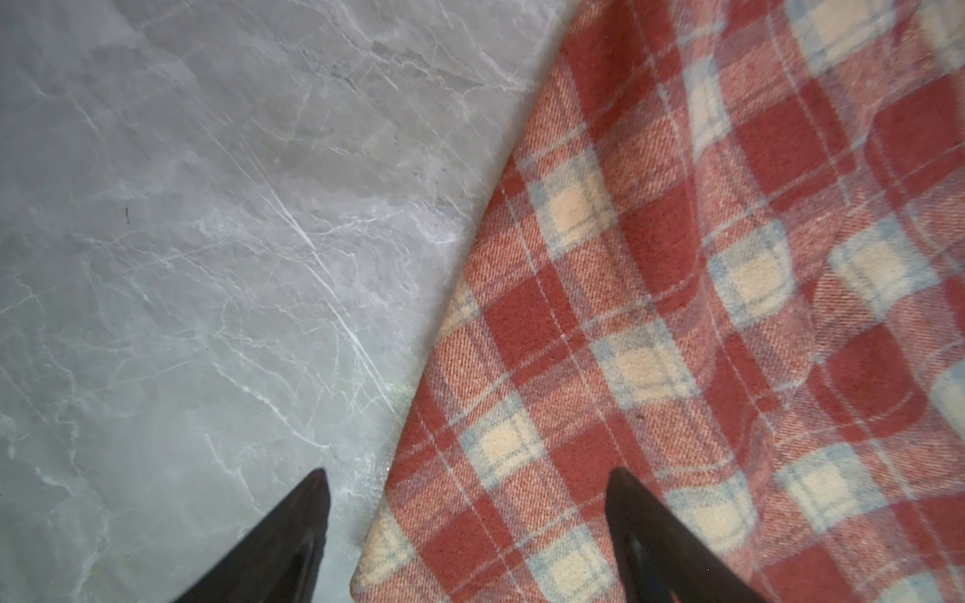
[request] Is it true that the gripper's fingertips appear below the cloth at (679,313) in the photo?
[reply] Yes.
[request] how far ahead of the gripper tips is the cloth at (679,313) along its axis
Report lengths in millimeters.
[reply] Approx. 92mm.
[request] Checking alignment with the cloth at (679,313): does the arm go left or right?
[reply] Right!
